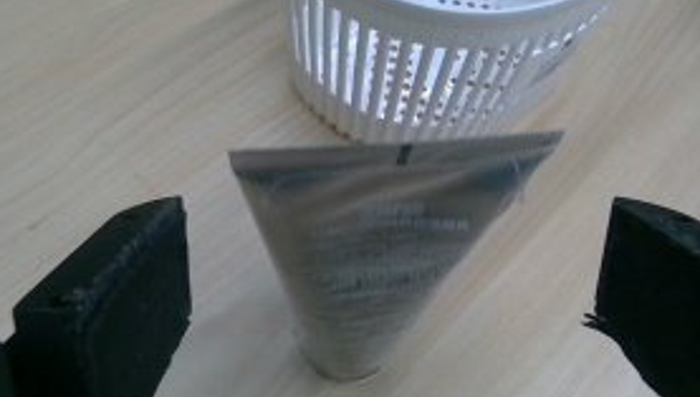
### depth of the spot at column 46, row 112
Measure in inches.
10.4 in.

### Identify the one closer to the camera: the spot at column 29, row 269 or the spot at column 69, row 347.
The spot at column 69, row 347.

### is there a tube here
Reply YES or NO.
YES.

